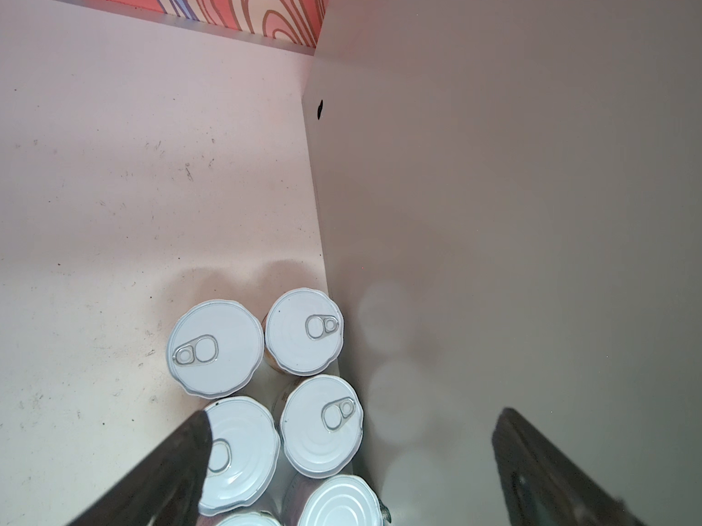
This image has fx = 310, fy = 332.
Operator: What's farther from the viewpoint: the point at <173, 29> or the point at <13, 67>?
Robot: The point at <173, 29>, by depth.
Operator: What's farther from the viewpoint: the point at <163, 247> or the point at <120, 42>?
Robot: The point at <120, 42>, by depth.
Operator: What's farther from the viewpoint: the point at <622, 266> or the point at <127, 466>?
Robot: The point at <127, 466>, by depth.
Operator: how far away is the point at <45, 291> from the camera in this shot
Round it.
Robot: That's 0.27 m.
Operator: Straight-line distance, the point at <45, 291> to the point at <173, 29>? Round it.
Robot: Roughly 0.34 m.
